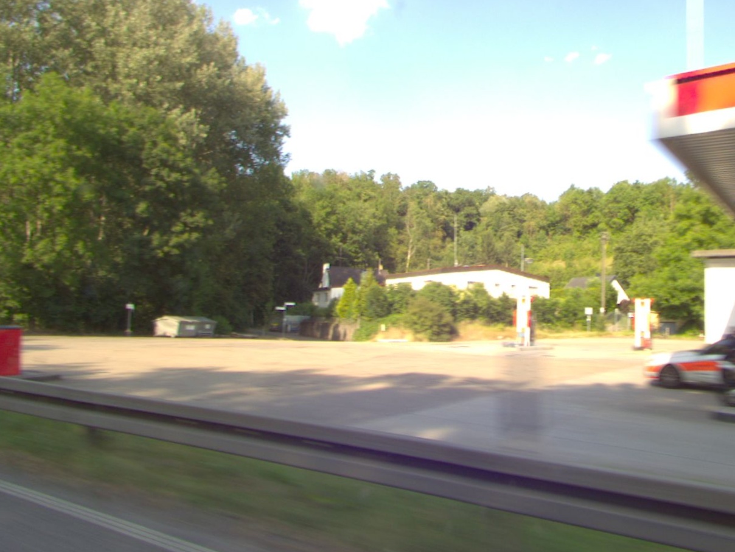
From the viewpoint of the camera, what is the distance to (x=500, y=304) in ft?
195

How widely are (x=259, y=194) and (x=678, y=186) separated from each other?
43893mm

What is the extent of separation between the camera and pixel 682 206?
56.8m

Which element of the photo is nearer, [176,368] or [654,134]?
[654,134]

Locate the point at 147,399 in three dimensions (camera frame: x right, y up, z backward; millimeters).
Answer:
(-4284, -2360, -12610)

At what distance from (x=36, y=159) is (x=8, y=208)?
301 centimetres

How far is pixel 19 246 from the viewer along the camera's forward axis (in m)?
37.3

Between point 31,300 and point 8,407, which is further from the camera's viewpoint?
point 31,300

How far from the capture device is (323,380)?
16.1 metres

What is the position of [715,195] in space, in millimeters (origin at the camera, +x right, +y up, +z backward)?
(7888, 1749, -12632)

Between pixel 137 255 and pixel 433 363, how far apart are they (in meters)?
26.3

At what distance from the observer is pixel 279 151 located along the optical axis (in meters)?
65.3

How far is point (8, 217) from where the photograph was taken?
36.0 m

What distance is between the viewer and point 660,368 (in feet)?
51.3

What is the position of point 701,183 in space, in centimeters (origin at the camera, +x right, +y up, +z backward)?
(690, 184, -1151)

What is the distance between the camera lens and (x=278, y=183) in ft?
223

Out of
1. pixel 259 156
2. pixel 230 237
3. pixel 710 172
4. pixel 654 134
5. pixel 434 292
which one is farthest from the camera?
pixel 259 156

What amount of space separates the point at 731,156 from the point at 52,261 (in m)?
36.9

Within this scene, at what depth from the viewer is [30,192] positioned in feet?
137

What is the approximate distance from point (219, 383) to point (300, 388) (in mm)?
2096

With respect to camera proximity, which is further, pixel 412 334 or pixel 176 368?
pixel 412 334

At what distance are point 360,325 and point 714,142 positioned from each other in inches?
1948

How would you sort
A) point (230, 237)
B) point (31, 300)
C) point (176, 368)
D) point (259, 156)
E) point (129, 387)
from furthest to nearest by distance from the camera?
1. point (259, 156)
2. point (230, 237)
3. point (31, 300)
4. point (176, 368)
5. point (129, 387)
